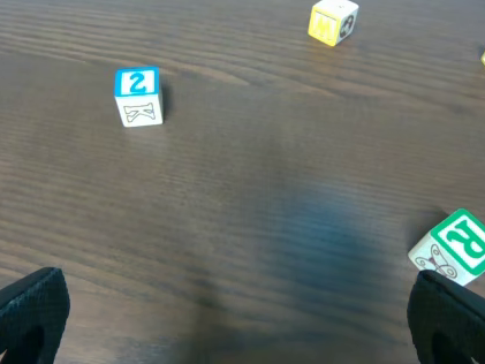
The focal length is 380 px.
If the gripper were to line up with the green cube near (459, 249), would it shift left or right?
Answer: Right for the green cube near (459, 249).
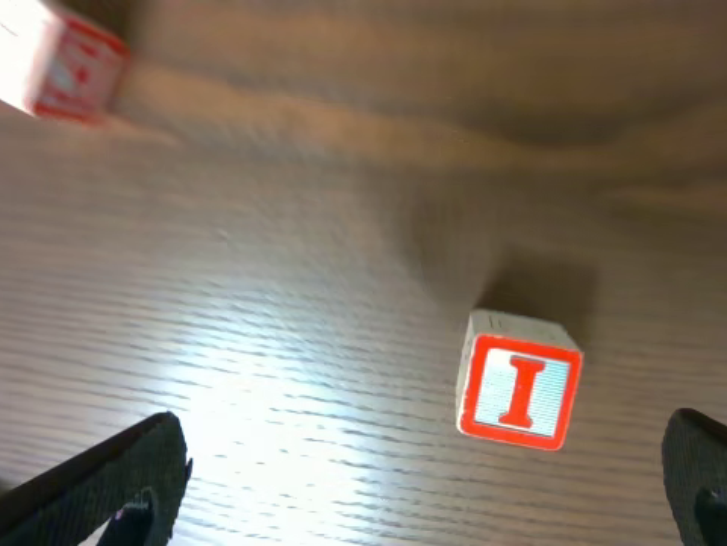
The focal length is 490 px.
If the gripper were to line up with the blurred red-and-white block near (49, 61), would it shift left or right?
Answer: Left for the blurred red-and-white block near (49, 61).
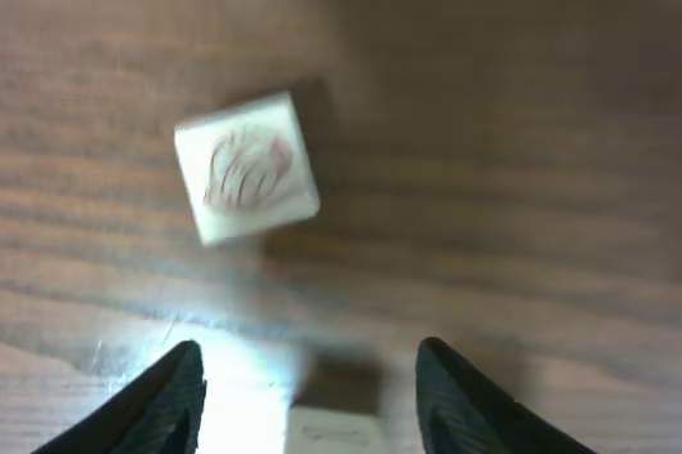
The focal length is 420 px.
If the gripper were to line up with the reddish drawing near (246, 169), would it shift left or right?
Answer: Left for the reddish drawing near (246, 169).
